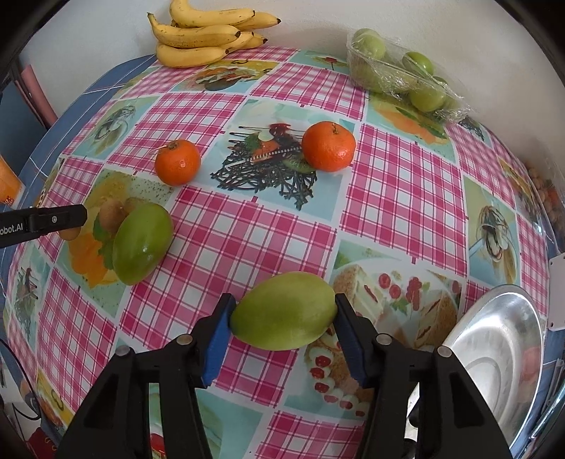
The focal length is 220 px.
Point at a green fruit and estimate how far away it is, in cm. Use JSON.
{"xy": [291, 308], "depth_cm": 9.4}
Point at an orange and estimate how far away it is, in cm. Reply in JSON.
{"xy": [328, 145], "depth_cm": 13.5}
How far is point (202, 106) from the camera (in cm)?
19.3
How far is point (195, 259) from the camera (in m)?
0.137
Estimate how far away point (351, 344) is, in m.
0.081
